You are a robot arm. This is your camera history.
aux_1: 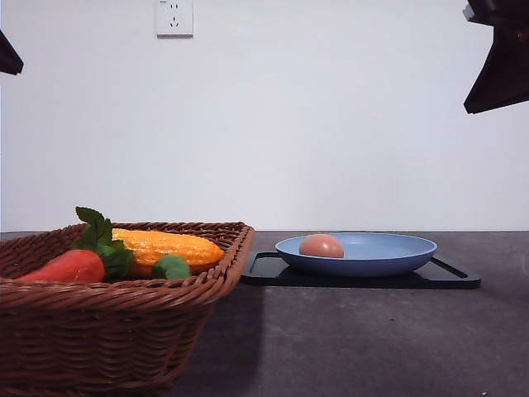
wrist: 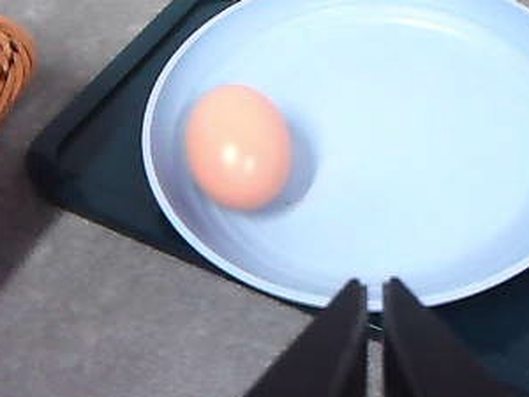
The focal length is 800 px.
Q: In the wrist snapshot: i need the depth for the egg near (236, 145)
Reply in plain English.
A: 0.319 meters from the camera.
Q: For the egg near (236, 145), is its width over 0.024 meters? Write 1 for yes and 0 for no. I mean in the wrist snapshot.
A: 1
